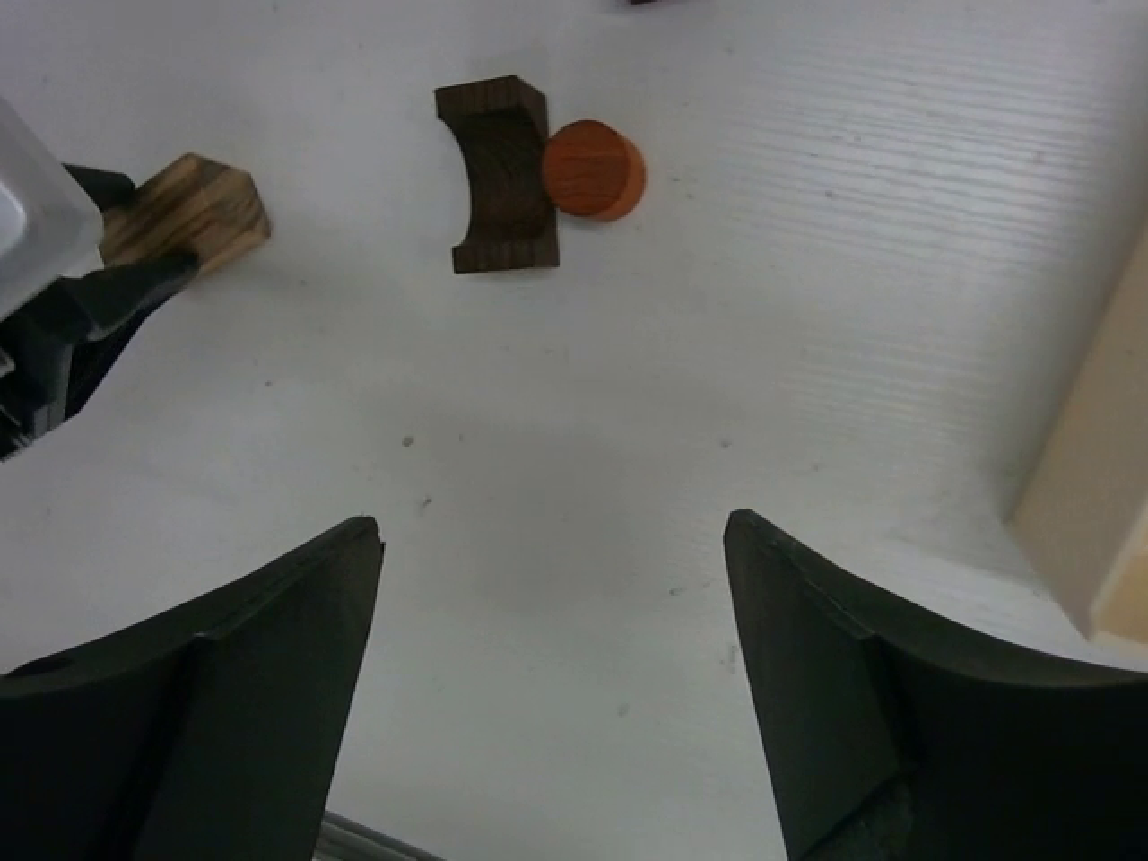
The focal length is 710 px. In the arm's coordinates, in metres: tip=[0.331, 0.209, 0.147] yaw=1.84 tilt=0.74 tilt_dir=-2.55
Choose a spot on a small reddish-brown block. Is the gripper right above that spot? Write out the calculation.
Small reddish-brown block: at (592, 169)
Going straight down, the gripper lands at: (654, 429)
Gap right in the picture ~ -0.013 m
Gap up in the picture ~ 0.087 m
Picture right, in the arm's axes = (cos(yaw), sin(yaw)) = (cos(1.84), sin(1.84)) = (-0.266, 0.964)
Picture up, in the arm's axes = (-sin(yaw), cos(yaw)) = (-0.964, -0.266)
Move = gap right * picture right + gap up * picture up = -0.013 * (-0.266, 0.964) + 0.087 * (-0.964, -0.266) = (-0.080, -0.036) m
New position = tip + move = (0.331, 0.209) + (-0.080, -0.036) = (0.251, 0.173) m
Length of the move = sqrt((-0.080)**2 + (-0.036)**2) = 0.088 m
Lined up (within 0.02 m)? 0.088 >= 0.02, so no
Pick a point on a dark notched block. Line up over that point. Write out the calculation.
Dark notched block: at (495, 117)
Going straight down, the gripper lands at: (654, 429)
Gap right in the picture ~ -0.046 m
Gap up in the picture ~ 0.105 m
Picture right, in the arm's axes = (cos(yaw), sin(yaw)) = (cos(1.84), sin(1.84)) = (-0.266, 0.964)
Picture up, in the arm's axes = (-sin(yaw), cos(yaw)) = (-0.964, -0.266)
Move = gap right * picture right + gap up * picture up = -0.046 * (-0.266, 0.964) + 0.105 * (-0.964, -0.266) = (-0.089, -0.072) m
New position = tip + move = (0.331, 0.209) + (-0.089, -0.072) = (0.242, 0.137) m
Length of the move = sqrt((-0.089)**2 + (-0.072)**2) = 0.114 m
Lined up to begin with (within 0.02 m)? 0.114 >= 0.02, so no
